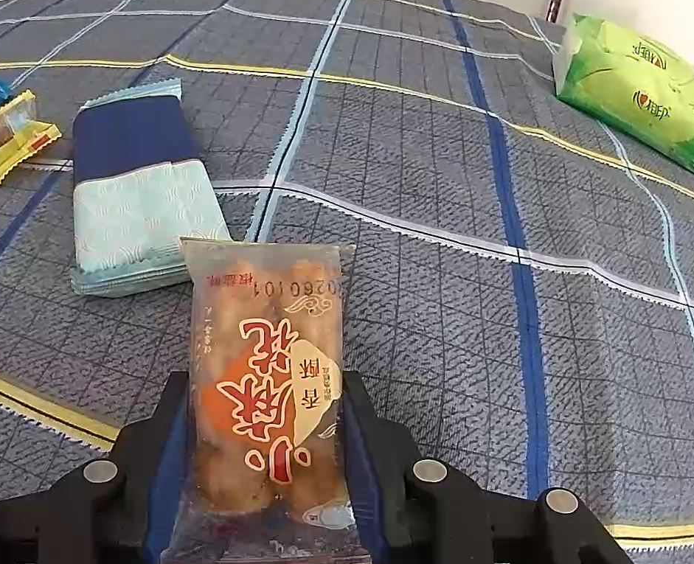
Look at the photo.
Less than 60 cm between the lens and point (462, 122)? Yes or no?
Yes.
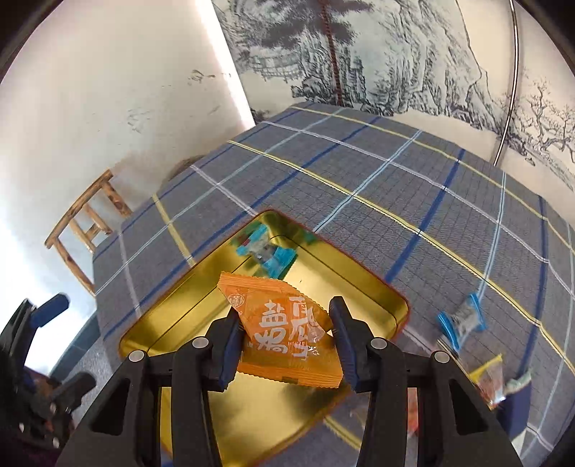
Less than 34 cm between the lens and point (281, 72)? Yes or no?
No.
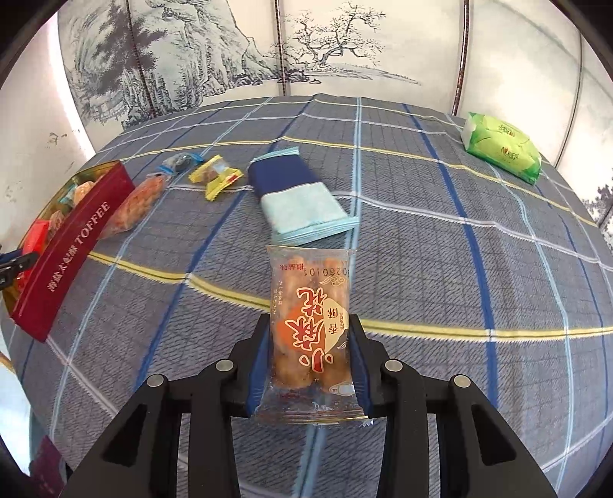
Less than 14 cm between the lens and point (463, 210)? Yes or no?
No.
